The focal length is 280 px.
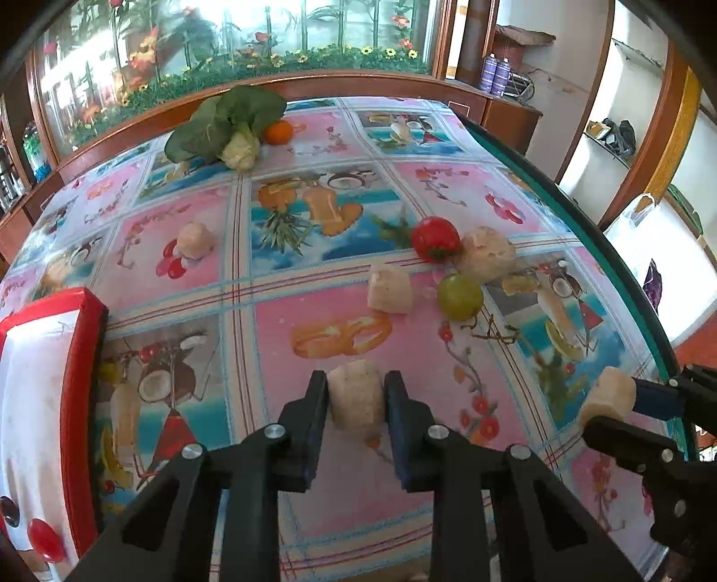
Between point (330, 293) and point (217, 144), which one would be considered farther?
point (217, 144)

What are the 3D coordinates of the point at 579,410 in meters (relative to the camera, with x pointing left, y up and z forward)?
(-0.139, -0.063, 0.119)

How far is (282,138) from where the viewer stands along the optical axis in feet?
0.870

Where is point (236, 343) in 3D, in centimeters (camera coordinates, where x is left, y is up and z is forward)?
(6.3, -1.9, 13.5)

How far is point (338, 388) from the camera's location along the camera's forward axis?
4.15 inches

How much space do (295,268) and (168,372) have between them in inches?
3.87

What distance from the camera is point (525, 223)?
21.6cm

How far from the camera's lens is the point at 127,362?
12.1 centimetres

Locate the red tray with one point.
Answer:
(85, 358)

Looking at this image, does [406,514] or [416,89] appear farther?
[416,89]

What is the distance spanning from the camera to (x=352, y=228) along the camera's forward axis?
0.190 metres

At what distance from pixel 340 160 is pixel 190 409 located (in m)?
0.252

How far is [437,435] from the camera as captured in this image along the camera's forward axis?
75mm

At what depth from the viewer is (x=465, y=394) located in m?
0.127

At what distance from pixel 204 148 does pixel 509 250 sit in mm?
286

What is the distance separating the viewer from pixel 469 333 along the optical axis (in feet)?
0.482

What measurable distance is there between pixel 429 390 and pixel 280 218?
156 millimetres

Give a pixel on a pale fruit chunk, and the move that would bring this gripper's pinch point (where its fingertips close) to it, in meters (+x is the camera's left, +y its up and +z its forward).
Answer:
(356,394), offset (-0.001, 0.001, -0.028)

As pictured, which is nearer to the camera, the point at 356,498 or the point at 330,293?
the point at 356,498
